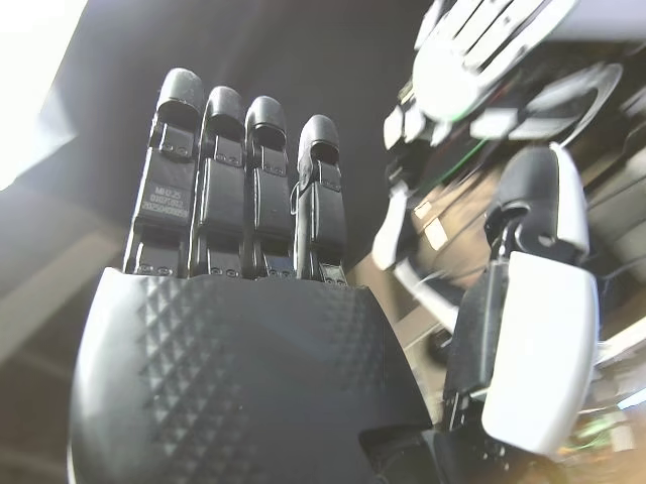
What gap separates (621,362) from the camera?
0.499 metres
